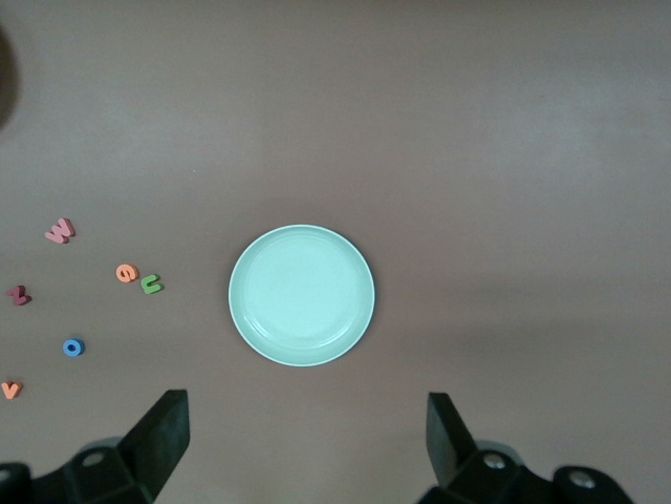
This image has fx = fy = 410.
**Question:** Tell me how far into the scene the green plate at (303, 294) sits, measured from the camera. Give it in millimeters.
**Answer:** 572mm

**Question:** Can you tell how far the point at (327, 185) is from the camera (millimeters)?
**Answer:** 556mm

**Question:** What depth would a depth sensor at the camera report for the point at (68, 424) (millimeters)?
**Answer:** 603mm

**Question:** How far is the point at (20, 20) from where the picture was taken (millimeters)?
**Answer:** 520mm

